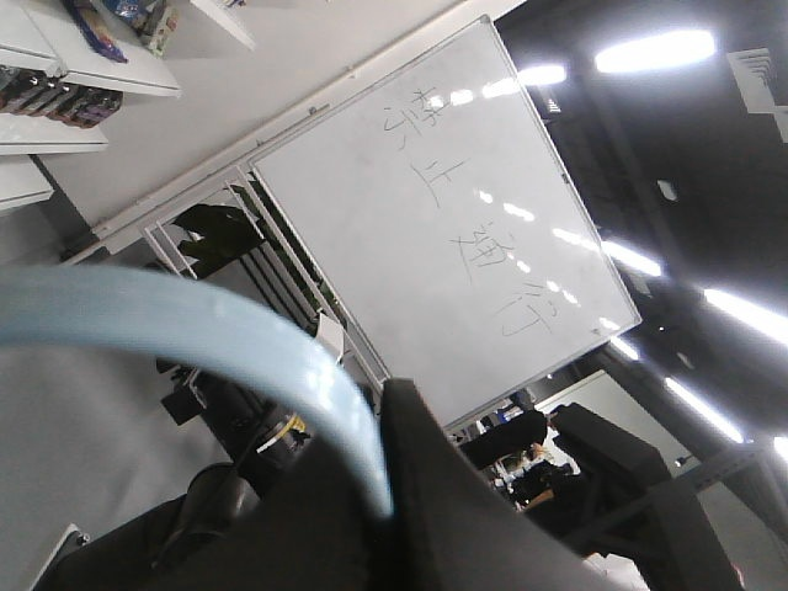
Could a parallel gripper set to 200 centimeters close around the whiteboard located at x=431, y=222?

Yes

I'd like the distance from the camera to the basket handle located at x=186, y=325.

About 7.0 centimeters

How much distance lies between the basket handle located at x=186, y=325 and the whiteboard located at x=431, y=222, point to point?

About 200.1 centimeters

